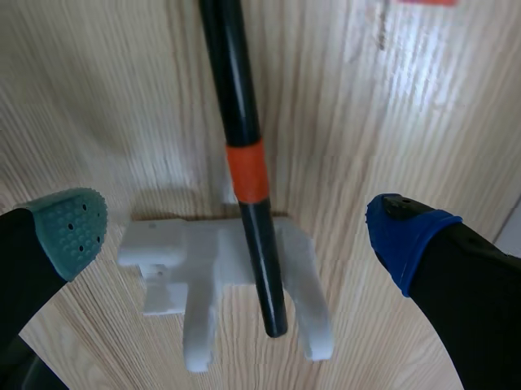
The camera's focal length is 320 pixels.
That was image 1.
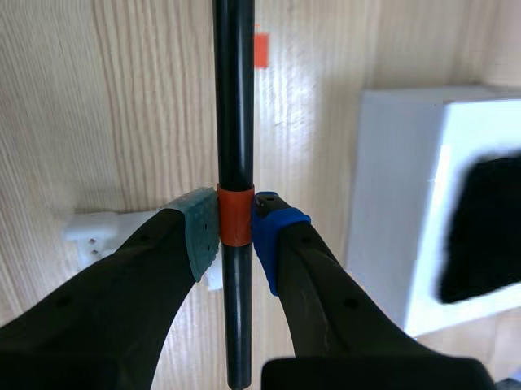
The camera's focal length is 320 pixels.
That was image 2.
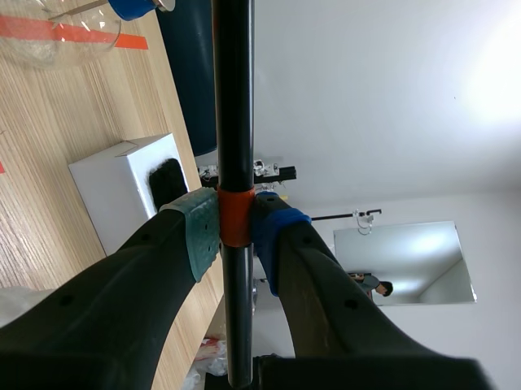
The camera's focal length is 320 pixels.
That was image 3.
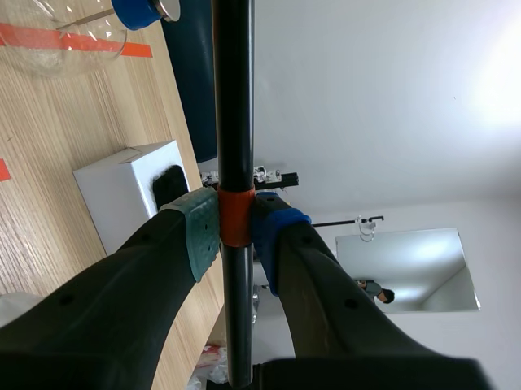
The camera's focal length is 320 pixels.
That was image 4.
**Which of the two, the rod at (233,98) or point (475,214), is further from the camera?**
Point (475,214).

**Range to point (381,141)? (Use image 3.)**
187.0 cm.

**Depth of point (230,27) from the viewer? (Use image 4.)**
9.8 cm.

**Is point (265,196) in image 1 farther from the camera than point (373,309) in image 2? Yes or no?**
Yes.

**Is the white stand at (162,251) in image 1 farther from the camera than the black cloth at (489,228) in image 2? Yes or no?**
No.

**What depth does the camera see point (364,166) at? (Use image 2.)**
22.4 cm.

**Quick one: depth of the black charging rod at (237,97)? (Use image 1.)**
9.3 cm.

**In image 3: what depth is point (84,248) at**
36.0 cm.

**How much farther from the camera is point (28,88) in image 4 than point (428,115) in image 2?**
15.1 cm.

